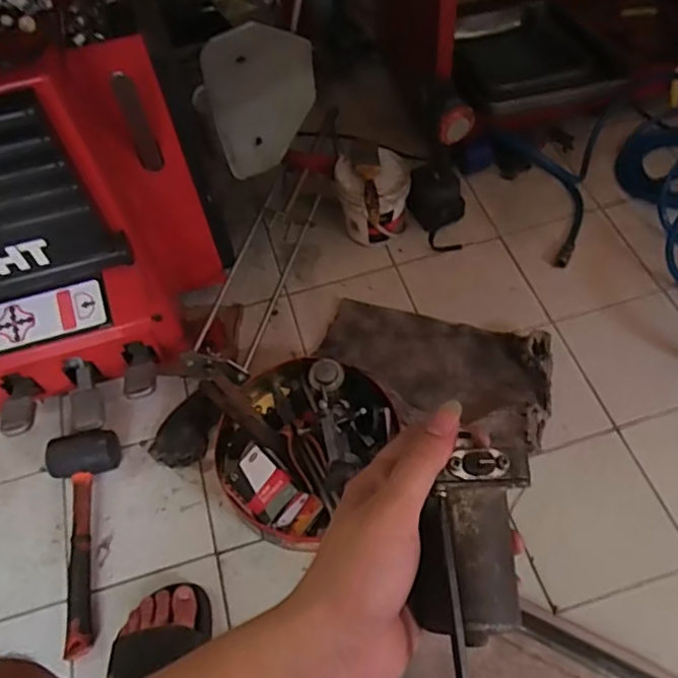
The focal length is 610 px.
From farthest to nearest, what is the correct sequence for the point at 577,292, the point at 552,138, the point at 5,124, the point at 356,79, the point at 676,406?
the point at 356,79, the point at 552,138, the point at 577,292, the point at 676,406, the point at 5,124

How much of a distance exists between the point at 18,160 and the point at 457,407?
0.54 meters

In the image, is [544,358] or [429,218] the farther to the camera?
[429,218]

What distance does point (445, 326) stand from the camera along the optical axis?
1.01 meters

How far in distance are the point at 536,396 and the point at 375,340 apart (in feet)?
0.87

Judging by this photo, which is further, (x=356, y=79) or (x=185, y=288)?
(x=356, y=79)

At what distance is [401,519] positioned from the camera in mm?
274

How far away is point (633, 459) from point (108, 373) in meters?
0.79

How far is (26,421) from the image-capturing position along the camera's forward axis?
2.874ft

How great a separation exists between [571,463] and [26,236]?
2.523ft

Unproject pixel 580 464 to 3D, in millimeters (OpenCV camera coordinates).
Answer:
(345, 179, 879)

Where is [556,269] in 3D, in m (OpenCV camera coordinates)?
(0.370, -0.118, 1.046)

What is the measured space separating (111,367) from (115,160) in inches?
12.64

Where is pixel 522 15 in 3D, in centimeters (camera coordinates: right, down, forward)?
(38.7, -68.3, 129.8)

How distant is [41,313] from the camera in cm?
77.0

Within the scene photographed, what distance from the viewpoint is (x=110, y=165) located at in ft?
2.64

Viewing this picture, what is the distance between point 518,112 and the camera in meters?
1.13

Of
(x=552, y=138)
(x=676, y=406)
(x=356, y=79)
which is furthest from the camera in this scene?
(x=356, y=79)

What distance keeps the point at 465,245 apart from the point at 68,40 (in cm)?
68.8

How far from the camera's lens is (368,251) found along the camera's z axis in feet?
3.65

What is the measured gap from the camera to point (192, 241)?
3.083ft

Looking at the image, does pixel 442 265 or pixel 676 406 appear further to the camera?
pixel 442 265

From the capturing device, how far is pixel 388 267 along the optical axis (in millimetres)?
1100
